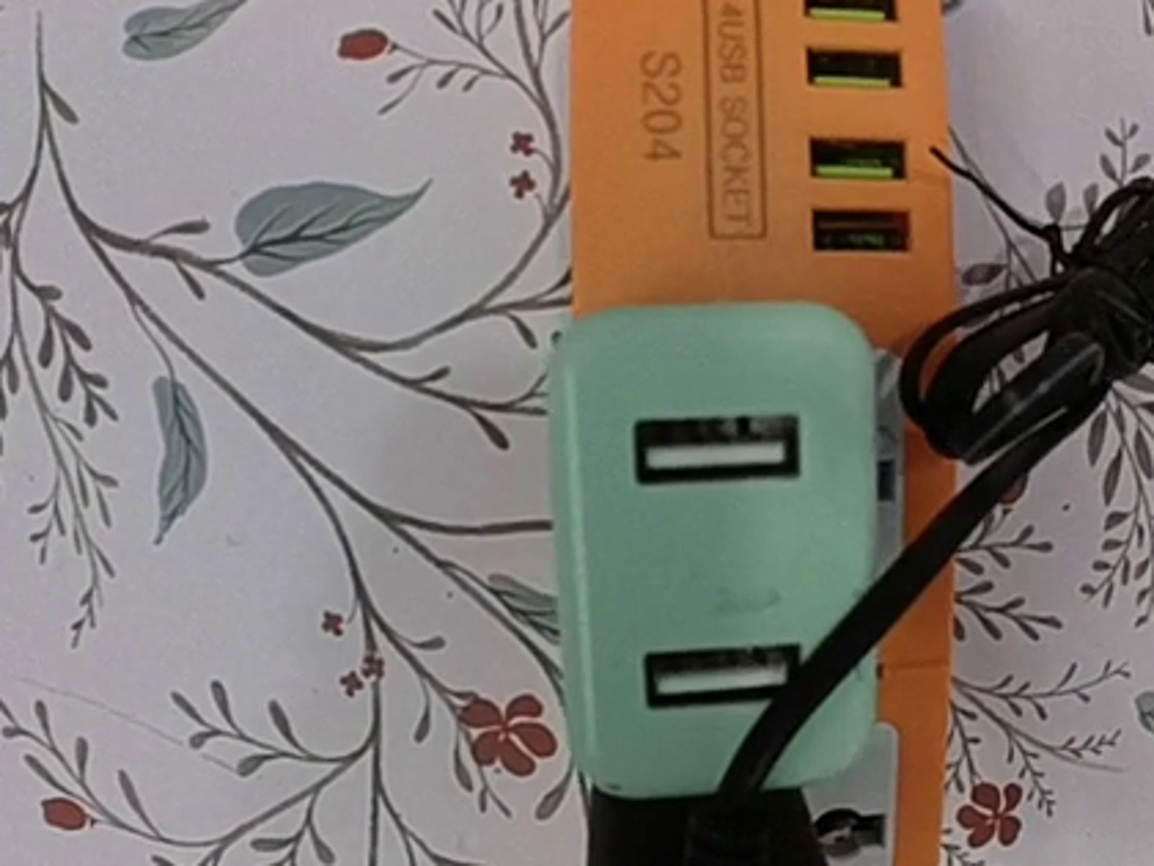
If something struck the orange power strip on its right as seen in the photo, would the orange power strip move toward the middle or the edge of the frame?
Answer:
the middle
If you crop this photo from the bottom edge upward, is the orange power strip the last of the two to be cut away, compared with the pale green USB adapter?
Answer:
yes
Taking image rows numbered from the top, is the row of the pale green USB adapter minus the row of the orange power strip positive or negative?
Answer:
positive
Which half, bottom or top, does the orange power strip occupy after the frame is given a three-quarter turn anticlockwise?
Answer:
bottom
